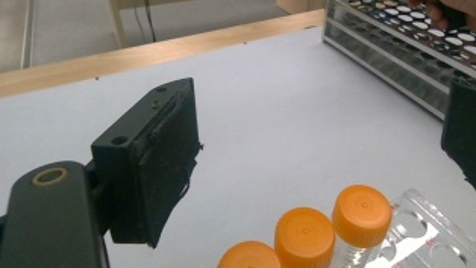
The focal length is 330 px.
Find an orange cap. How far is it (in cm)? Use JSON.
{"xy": [305, 235], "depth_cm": 10.9}
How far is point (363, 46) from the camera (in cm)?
43.4
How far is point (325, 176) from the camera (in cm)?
28.9
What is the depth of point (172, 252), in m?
0.227
